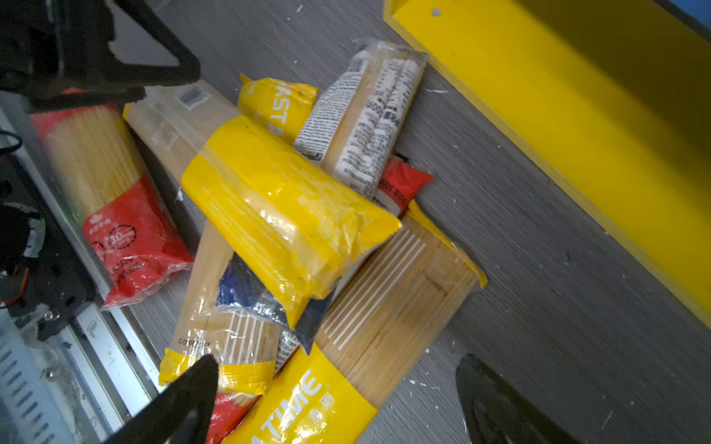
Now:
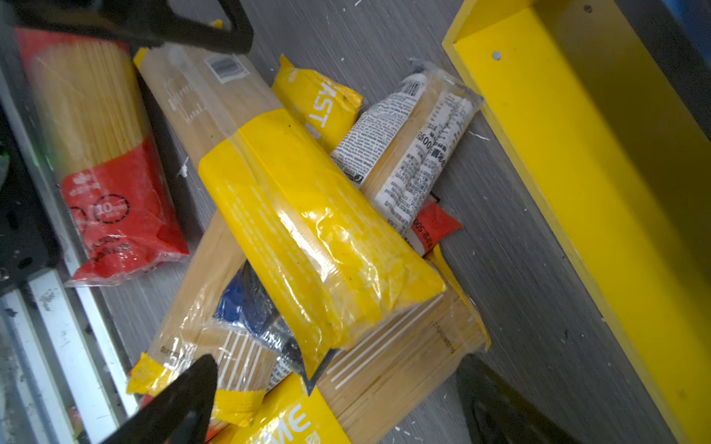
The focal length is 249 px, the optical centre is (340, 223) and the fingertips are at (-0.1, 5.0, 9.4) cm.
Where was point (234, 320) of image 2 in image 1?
[232, 301]
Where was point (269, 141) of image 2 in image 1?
[231, 144]
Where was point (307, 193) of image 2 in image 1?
[265, 175]
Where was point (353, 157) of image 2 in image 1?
[312, 140]
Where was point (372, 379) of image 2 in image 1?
[372, 335]
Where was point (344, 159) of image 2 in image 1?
[305, 143]
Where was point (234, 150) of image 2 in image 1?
[205, 159]
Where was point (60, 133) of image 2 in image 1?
[74, 187]
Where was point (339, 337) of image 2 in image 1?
[307, 285]
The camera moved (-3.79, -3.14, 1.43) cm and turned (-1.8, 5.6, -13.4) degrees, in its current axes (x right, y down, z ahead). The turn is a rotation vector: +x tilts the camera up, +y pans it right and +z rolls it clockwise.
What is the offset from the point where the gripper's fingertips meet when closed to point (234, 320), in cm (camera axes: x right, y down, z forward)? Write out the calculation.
In image 1: (232, 301)
Lens distortion: small
With the camera's turn undone = (232, 301) rotated by (1.8, -5.6, 13.4) degrees = (188, 265)
Disparity in y = 265 − 320 = -55 px
Pixels from centre = 265 − 223 = 42 px
Depth = (focal length × move down − pixels from centre × move ahead) ÷ disparity = (249 × (-3.14) − 42 × 1.43) ÷ (-55) = (-781.86 − 60.06) ÷ (-55) = -841.92 ÷ (-55) = 15.3 cm
Right of the camera ≈ -6.5 cm
Down from the camera ≈ 5.6 cm
From the fingertips = (right, down, depth) − fingertips = (-6.5, 5.6, 15.3) − (-0.1, 5.0, 9.4) = (-6.4, 0.6, 5.9) cm
Between the fingers? no
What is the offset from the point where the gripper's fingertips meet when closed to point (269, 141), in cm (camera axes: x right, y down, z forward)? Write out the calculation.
In image 1: (231, 144)
Lens distortion: small
With the camera's turn undone = (231, 144) rotated by (1.8, -5.6, 13.4) degrees = (223, 104)
Disparity in x = 223 − 269 = -46 px
Pixels from centre = 223 − 340 = -117 px
Depth = (focal length × move right − pixels from centre × move ahead) ÷ disparity = (249 × (-3.79) − (-117) × 1.43) ÷ (-46) = (-943.71 − (-167.31)) ÷ (-46) = -776.4 ÷ (-46) = 16.9 cm
Right of the camera ≈ -4.8 cm
Down from the camera ≈ -5.2 cm
From the fingertips = (right, down, depth) − fingertips = (-4.8, -5.2, 16.9) − (-0.1, 5.0, 9.4) = (-4.7, -10.2, 7.5) cm
Between the fingers? no
